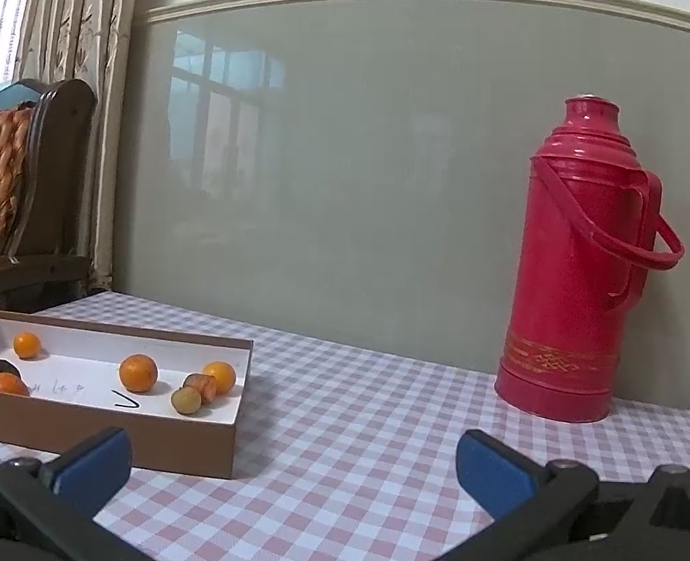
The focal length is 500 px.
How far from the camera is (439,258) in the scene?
0.709 meters

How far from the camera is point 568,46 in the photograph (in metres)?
0.611

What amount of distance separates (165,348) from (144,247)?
427 mm

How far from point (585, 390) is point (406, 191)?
14.55 inches

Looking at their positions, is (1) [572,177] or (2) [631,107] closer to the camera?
(1) [572,177]

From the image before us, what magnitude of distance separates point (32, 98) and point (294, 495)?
91.4 cm

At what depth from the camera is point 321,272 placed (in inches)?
30.43

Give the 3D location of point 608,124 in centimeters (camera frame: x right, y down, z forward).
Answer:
(31.0, -18.4, 51.1)

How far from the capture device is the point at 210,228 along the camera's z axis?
836 mm

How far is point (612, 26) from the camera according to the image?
0.583m

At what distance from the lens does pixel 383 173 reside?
725 mm

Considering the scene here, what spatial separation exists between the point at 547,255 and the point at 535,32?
1.127 ft

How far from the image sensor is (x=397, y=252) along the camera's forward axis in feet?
2.395

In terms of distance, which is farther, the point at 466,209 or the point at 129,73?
the point at 129,73

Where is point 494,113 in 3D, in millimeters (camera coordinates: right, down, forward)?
(213, -234, 661)

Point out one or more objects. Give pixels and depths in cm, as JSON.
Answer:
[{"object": "tall red thermos", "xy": [582, 268], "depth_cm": 50.4}, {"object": "orange", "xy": [138, 372], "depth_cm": 45.4}]

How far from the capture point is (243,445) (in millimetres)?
401
